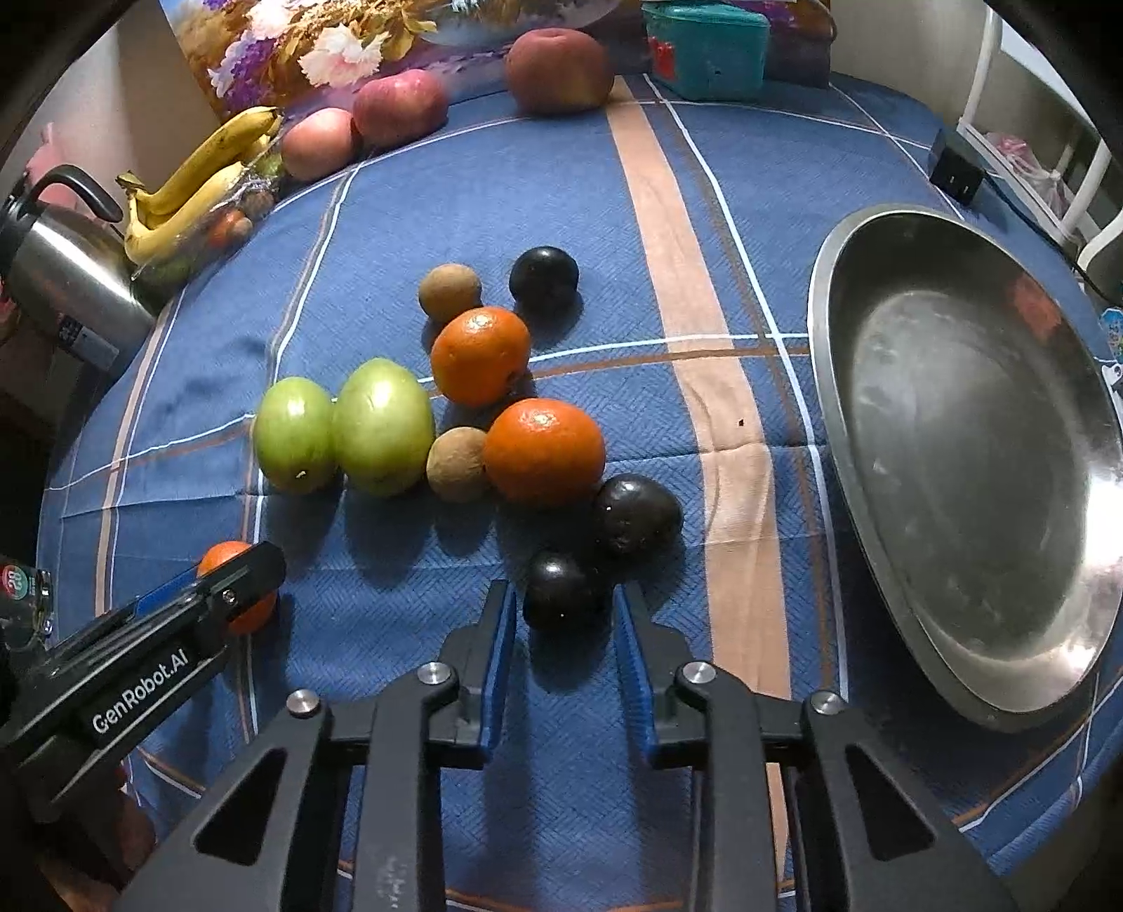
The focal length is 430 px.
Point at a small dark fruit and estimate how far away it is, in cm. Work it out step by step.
Location: (637, 514)
Edge pixels: (593, 521), (680, 506)
Size in the image = sqrt((680 - 593)**2 + (521 - 506)**2) = 88 px
Actual size ~ 2.6 cm
Distance = focal length * actual size / size in the image = 430 * 2.6 / 88 = 12.7 cm
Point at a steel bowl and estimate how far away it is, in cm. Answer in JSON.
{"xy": [910, 327], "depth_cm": 13.9}
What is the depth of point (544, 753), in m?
0.120
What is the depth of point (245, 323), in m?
0.212
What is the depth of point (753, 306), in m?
0.153
